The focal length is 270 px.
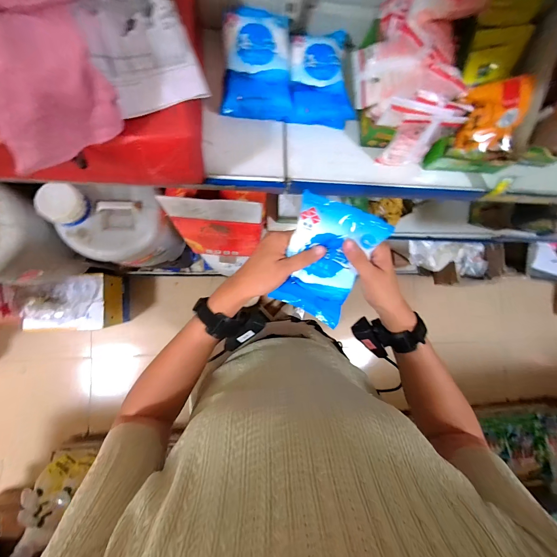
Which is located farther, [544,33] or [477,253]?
[477,253]

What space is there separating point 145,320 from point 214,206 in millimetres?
1117

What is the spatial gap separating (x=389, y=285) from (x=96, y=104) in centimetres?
40.2

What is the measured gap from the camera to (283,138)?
1.711 feet

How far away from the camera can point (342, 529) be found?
0.189m

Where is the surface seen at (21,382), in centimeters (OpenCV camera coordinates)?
(-125.2, 50.7, 131.1)

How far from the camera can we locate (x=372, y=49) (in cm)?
45.1

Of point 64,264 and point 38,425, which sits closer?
point 64,264

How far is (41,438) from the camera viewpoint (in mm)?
1336

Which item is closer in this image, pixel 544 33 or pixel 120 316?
pixel 544 33

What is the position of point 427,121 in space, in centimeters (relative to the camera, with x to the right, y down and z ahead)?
(23.4, -24.6, 42.5)

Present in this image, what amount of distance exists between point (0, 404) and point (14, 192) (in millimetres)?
1228

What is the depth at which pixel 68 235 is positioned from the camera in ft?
2.196

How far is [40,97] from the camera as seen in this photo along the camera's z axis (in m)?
0.255

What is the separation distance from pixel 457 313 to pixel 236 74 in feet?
5.841

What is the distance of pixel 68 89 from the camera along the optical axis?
267mm

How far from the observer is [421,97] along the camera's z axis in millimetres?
419

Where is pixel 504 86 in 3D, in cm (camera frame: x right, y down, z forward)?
(37.8, -32.1, 45.4)

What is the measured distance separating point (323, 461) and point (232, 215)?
0.478 metres

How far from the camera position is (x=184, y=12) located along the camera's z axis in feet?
1.234

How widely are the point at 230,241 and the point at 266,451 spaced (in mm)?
579

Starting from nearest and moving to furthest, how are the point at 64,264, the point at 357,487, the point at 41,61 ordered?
the point at 357,487
the point at 41,61
the point at 64,264

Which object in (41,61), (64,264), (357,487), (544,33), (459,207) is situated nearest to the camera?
(357,487)
